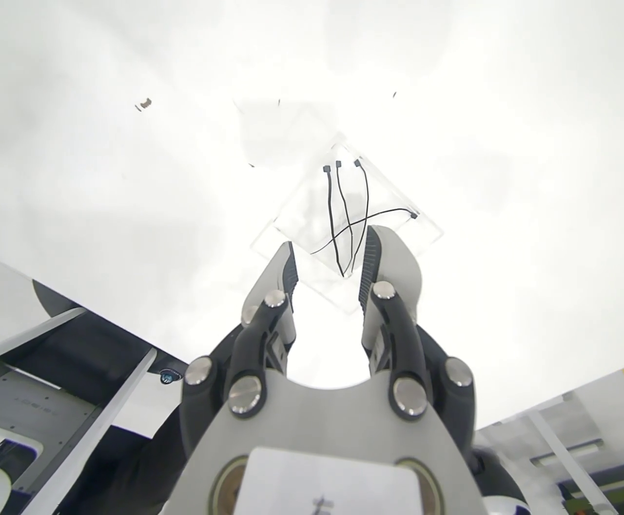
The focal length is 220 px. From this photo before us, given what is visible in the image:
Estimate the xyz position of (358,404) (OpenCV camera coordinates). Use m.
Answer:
(0.007, 0.043, 0.057)

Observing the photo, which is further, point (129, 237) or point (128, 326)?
point (128, 326)

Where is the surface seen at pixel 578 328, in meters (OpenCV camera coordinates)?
(0.259, 0.092, 0.227)

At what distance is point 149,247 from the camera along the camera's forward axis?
7.69 inches

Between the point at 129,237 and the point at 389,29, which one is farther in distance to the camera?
the point at 129,237

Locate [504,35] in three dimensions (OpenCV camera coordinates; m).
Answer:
(0.104, -0.123, 0.130)

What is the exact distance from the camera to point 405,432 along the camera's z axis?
5.2cm

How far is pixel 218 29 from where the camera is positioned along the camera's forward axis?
0.13 m

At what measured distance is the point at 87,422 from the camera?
44.8cm

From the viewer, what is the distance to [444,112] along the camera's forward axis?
148mm

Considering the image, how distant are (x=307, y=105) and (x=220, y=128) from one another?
64 millimetres

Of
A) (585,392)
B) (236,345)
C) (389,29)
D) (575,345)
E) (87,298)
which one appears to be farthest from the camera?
(585,392)

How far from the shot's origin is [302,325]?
23.3cm

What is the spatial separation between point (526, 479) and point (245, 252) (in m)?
3.00

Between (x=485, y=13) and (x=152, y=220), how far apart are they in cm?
27.3

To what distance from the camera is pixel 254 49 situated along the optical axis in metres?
0.14

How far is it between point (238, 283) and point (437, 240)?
0.620 feet

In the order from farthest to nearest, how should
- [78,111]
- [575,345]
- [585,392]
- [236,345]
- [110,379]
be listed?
[585,392] > [110,379] > [575,345] > [78,111] > [236,345]

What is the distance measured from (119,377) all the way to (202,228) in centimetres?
62.4

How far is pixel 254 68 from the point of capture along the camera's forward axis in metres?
0.14

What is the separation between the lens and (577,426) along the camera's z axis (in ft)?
4.94

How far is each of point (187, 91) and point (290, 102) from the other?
2.68 inches

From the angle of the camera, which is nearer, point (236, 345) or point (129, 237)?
point (236, 345)
